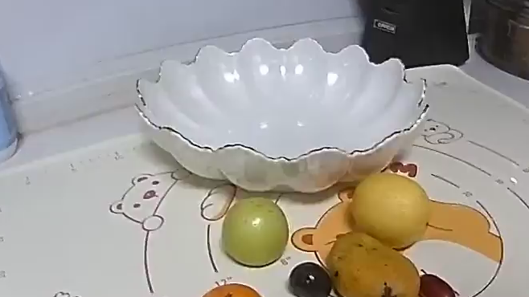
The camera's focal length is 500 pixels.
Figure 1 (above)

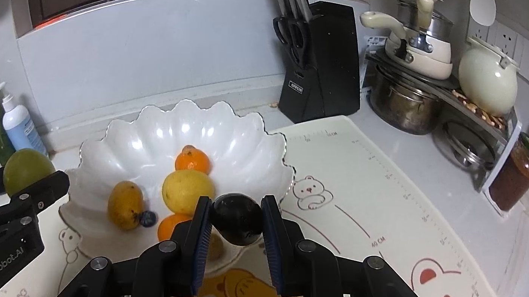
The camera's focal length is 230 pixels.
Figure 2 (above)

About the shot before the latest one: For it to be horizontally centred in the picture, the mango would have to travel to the left.
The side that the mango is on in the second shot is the left.
